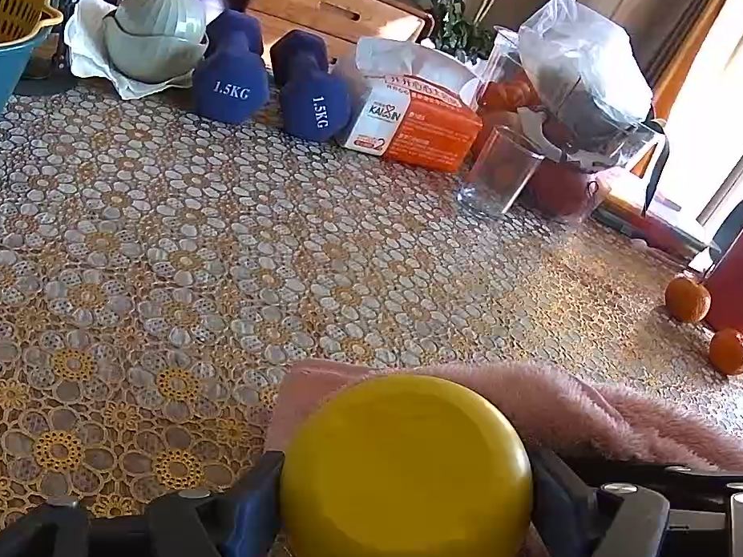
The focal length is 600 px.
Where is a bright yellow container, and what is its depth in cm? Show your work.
Location: (406, 487)
Edges: (280, 493), (531, 493)
Size in pixels = 531 − 280 = 251 px
True size ≈ 5.2 cm
Depth = focal length × true size / size in pixels = 600 × 5.2 / 251 = 12.4 cm
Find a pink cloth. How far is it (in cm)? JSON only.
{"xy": [558, 412], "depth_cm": 17.5}
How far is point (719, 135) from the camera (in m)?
1.618
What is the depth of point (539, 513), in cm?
11.7
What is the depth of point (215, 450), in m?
0.237
